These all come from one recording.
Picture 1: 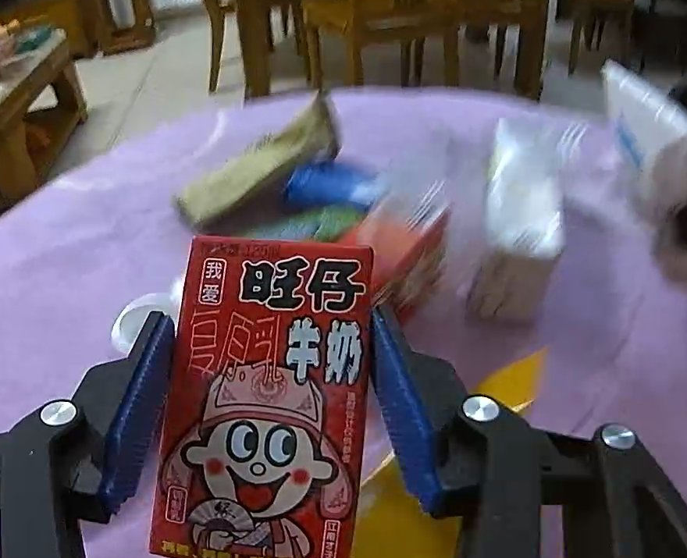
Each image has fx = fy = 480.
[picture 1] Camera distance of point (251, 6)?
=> 1613mm.
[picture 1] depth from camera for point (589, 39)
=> 2448mm.
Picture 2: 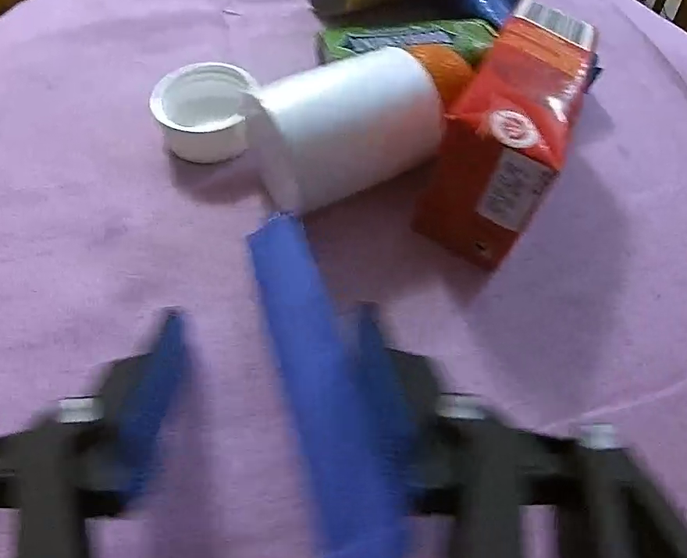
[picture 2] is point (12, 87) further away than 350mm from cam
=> No.
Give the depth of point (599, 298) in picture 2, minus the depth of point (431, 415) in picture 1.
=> 58mm.
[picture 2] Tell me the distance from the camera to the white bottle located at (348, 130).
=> 120mm.
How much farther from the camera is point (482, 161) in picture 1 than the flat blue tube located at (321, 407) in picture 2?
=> 220mm.
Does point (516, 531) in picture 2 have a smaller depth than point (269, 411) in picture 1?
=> Yes.
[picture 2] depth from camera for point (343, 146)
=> 121mm.
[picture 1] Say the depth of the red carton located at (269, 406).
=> 107mm.
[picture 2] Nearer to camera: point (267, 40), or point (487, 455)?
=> Point (487, 455).
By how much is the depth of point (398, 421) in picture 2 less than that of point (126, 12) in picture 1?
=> 2567mm.
